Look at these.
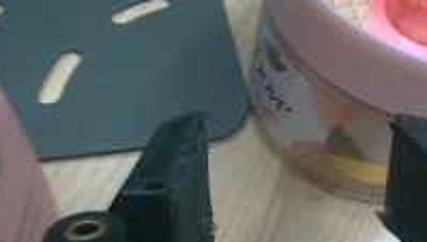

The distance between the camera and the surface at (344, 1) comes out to 10.9 centimeters.
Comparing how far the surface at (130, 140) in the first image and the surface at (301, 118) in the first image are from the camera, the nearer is the surface at (301, 118) in the first image.
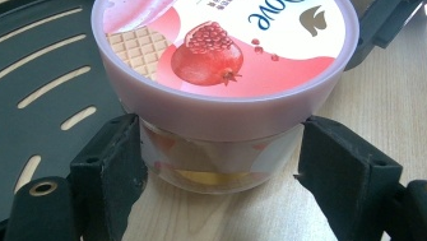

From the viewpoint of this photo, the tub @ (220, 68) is 7.7 centimeters away.
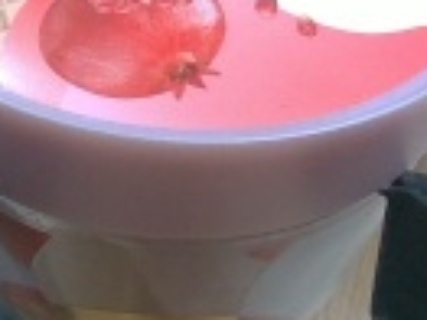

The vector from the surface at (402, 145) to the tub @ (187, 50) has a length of 2.7 centimeters.
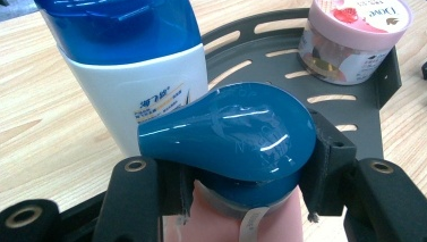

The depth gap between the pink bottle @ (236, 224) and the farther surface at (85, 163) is 14.0 centimeters.
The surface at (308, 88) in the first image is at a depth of 12.7 centimeters.
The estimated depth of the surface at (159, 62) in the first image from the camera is 18.1 centimeters.
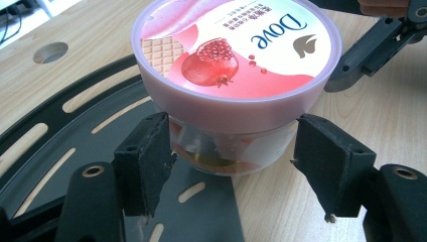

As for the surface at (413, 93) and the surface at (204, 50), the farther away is the surface at (413, 93).
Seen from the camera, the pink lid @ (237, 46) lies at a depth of 8.4 centimeters.
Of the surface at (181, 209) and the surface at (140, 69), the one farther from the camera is the surface at (181, 209).
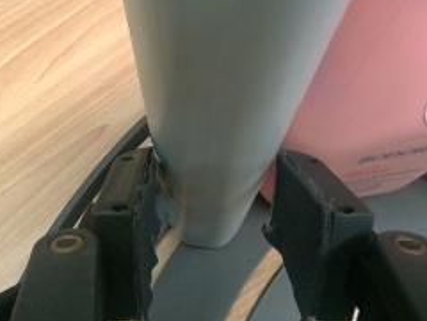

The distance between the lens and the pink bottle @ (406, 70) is 7.9 centimeters.
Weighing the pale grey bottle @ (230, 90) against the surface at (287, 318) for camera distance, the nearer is the pale grey bottle @ (230, 90).
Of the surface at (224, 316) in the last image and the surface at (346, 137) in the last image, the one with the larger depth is the surface at (224, 316) in the last image.
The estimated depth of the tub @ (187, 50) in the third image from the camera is 7.7 centimeters.
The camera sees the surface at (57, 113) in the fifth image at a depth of 21.5 centimeters.
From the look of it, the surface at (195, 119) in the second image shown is 7.6 centimeters from the camera.
